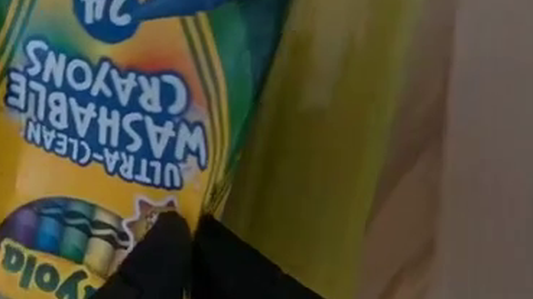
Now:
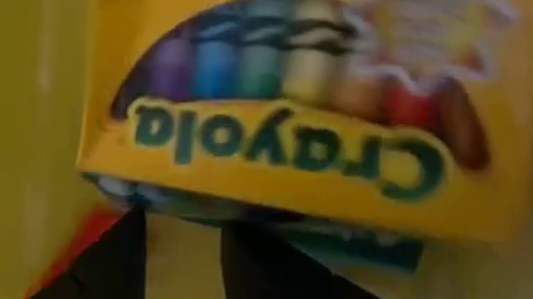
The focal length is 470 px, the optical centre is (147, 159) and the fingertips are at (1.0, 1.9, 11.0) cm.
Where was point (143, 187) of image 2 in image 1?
[0, 297]
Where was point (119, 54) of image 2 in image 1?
out of view
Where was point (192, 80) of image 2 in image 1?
[36, 237]
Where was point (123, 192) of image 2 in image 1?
out of view
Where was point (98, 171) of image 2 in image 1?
out of view
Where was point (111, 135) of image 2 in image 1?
out of view
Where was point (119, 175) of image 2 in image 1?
out of view
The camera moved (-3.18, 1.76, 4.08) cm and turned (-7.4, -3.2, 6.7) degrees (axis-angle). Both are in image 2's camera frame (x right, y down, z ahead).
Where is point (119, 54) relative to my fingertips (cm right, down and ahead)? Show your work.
Same point in image 1: out of view, so can't triangulate
Depth by eye: about 9.0 cm
Right of the camera = (x - centre x) * depth / focal length = (119 - 147) * 9.0 / 470 = -0.5 cm
Down from the camera = (y - centre y) * depth / focal length = (54 - 159) * 9.0 / 470 = -2.0 cm
From the fingertips = (right, down, depth) - fingertips = (-0.5, -2.0, 9.0) - (1.0, 1.9, 11.0) = (-1.5, -3.9, -2.0) cm
Would closing now pinch that exact spot? no
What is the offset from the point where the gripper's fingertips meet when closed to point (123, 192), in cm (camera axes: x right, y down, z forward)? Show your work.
Same point in image 1: out of view, so can't triangulate
Depth by eye: about 9.2 cm
Right of the camera = (x - centre x) * depth / focal length = (123 - 147) * 9.2 / 470 = -0.5 cm
Down from the camera = (y - centre y) * depth / focal length = (192 - 159) * 9.2 / 470 = 0.6 cm
From the fingertips = (right, down, depth) - fingertips = (-0.5, 0.6, 9.2) - (1.0, 1.9, 11.0) = (-1.5, -1.3, -1.8) cm
Would closing now pinch that exact spot? maybe
